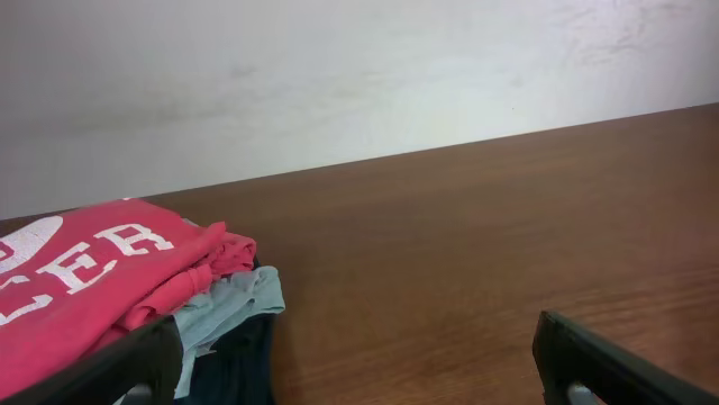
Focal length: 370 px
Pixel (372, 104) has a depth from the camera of 59.4 cm.
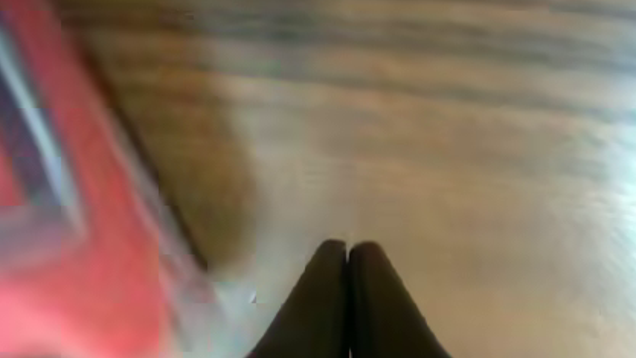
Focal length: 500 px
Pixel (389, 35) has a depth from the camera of 11.2 cm.
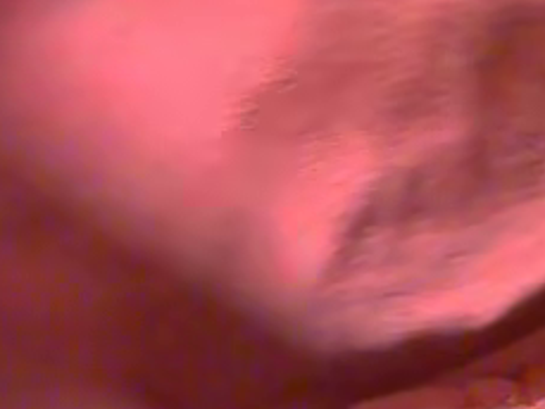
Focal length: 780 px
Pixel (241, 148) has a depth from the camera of 11.0 cm.
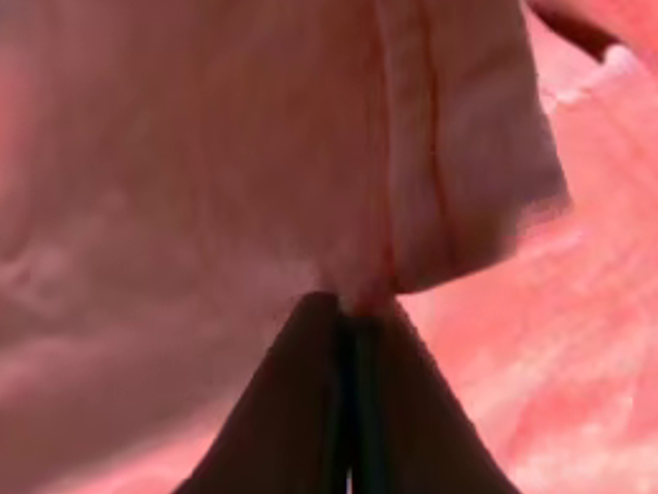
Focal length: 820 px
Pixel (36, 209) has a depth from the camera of 23.8 cm.
